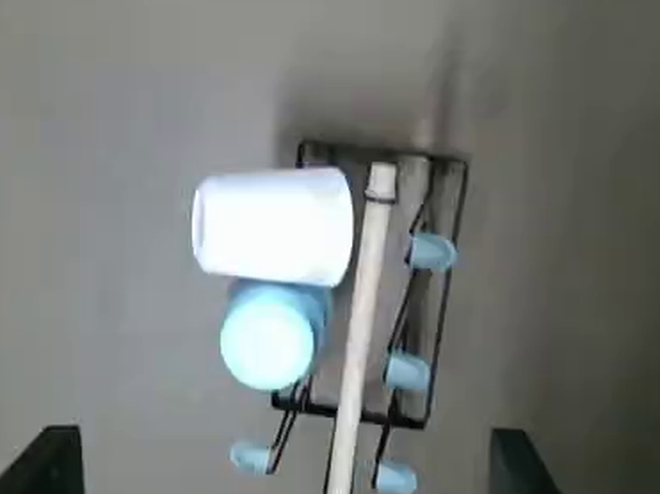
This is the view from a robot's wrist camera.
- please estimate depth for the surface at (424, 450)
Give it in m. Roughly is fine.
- around 0.60 m
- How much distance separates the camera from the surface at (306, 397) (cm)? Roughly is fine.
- around 59 cm
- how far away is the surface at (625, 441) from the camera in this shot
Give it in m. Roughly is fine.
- around 0.59 m
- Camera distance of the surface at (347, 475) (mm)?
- around 417 mm
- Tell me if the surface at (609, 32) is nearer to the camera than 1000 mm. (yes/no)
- yes
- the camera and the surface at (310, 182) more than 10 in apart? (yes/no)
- yes
